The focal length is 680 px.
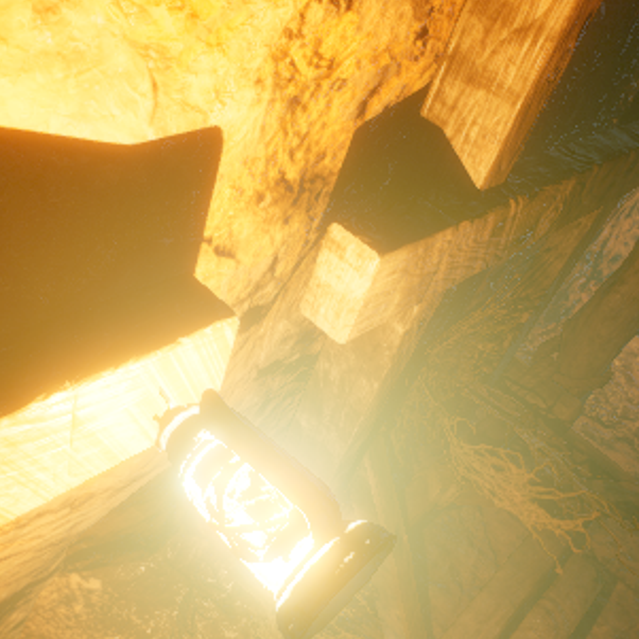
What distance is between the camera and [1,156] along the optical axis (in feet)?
3.84

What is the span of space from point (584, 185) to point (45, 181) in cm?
199

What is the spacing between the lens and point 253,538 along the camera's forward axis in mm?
1170

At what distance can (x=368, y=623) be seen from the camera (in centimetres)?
390

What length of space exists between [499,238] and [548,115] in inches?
60.6

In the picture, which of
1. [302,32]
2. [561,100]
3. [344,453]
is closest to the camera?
[302,32]

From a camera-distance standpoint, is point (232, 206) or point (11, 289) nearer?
point (11, 289)

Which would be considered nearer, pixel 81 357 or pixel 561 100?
pixel 81 357

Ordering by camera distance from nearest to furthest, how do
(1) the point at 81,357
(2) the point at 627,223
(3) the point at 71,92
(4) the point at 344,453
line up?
(1) the point at 81,357 < (3) the point at 71,92 < (4) the point at 344,453 < (2) the point at 627,223

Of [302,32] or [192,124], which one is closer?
[192,124]

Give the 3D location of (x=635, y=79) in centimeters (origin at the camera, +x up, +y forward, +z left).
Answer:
(123, 381, -164)

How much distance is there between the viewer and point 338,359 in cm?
254

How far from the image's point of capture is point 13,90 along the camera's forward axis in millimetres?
1139

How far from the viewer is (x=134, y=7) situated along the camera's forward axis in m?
1.20

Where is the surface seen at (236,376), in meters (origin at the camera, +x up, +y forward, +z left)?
(-0.22, 2.48, 0.31)

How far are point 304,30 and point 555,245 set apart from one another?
2726 millimetres

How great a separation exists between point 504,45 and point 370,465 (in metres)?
2.05

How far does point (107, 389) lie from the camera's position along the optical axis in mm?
1084

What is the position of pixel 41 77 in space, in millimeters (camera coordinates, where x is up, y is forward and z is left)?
(395, 1157, 466)

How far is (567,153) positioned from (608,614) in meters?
3.31

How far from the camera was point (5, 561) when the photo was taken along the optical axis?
6.88 feet

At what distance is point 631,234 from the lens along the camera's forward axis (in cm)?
728

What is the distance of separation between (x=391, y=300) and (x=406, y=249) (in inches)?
7.0
